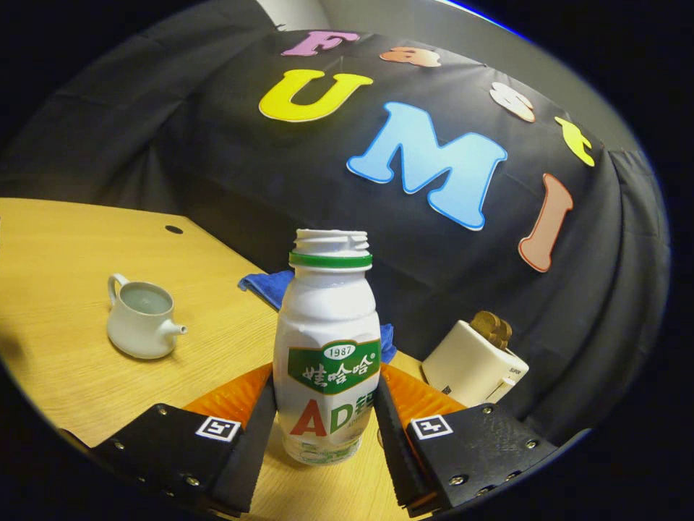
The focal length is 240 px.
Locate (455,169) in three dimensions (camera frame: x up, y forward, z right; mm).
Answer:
(248, 477, 269)

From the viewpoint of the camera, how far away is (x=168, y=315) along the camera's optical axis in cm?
16.4

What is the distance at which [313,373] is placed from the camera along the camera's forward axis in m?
0.09

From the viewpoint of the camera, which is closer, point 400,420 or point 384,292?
point 400,420

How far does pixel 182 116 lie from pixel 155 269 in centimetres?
76.3

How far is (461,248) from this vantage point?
0.49 meters

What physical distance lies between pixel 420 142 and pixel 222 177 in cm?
56.7

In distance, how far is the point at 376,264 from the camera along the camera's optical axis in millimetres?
528

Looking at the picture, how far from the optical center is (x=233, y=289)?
1.430 feet

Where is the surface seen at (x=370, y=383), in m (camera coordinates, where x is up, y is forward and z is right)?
(-0.071, 0.102, 0.014)

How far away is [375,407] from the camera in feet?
0.34

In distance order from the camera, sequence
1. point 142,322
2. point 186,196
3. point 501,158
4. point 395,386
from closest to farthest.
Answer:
point 395,386, point 142,322, point 501,158, point 186,196

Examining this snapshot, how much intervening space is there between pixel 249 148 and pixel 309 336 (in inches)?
26.46

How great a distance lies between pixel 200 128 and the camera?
1.891 feet

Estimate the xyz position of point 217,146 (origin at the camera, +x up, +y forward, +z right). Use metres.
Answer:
(0.424, 0.572, -0.402)

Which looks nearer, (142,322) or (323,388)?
(323,388)

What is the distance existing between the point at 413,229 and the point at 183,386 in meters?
0.52

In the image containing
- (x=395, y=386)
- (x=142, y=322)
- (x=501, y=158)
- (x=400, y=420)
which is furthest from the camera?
(x=501, y=158)

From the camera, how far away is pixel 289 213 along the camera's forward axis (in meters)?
0.55

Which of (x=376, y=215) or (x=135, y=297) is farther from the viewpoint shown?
(x=376, y=215)

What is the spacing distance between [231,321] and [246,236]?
32.9cm

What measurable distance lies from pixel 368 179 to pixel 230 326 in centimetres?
45.2

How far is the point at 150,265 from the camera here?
1.066 feet
